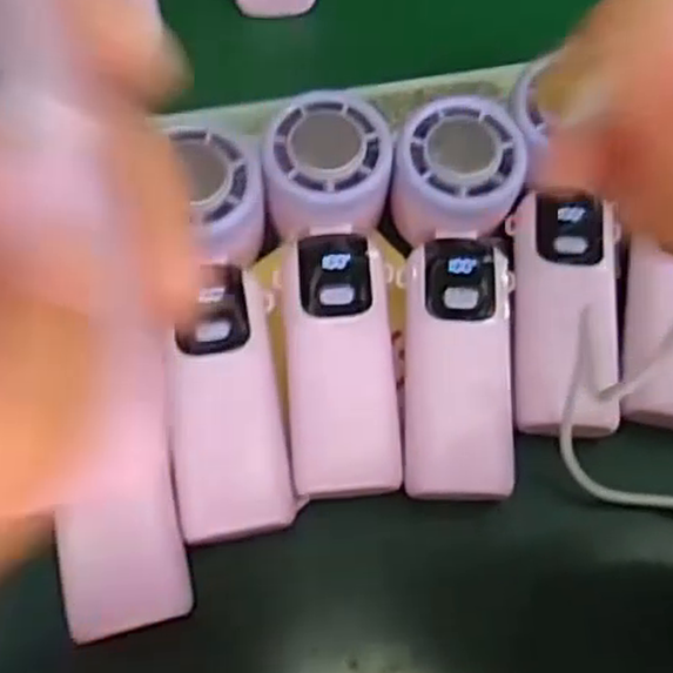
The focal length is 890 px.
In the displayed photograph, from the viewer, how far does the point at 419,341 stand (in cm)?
36.2

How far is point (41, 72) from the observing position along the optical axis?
10.2cm

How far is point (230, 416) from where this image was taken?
1.141 feet

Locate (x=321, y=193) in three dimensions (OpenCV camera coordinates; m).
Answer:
(-0.006, -0.060, 0.368)

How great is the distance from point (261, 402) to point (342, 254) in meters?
0.069

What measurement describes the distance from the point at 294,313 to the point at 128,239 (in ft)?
0.788

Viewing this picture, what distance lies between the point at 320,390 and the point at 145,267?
0.759ft

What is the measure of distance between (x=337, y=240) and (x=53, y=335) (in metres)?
0.269

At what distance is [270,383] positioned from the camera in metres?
0.357

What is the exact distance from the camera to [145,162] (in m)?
0.124

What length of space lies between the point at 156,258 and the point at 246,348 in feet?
0.734

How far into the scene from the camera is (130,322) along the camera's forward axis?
0.128 metres

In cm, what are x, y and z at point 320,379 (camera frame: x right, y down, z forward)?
(-0.6, 1.7, 35.8)

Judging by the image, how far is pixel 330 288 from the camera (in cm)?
36.0

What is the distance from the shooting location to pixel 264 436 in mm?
349

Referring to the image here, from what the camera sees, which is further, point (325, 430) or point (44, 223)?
point (325, 430)

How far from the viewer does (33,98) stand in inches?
3.99

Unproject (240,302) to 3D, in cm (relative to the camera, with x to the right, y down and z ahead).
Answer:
(-3.8, -1.4, 35.9)

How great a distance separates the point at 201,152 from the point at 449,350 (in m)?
0.130
